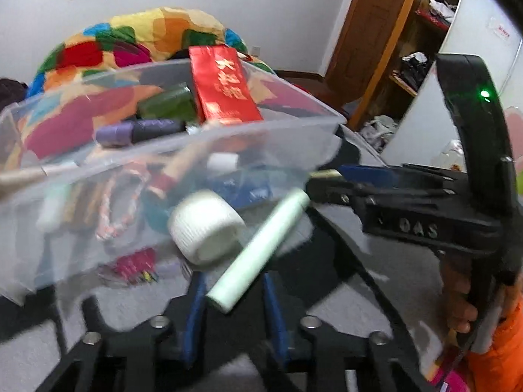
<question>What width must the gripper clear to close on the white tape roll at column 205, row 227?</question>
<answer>36 millimeters.</answer>
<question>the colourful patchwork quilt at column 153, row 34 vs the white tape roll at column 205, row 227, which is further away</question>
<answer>The colourful patchwork quilt.</answer>
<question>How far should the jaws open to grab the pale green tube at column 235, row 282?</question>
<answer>15 millimeters.</answer>
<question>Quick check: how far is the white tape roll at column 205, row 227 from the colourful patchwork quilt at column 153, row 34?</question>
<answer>814 millimeters.</answer>
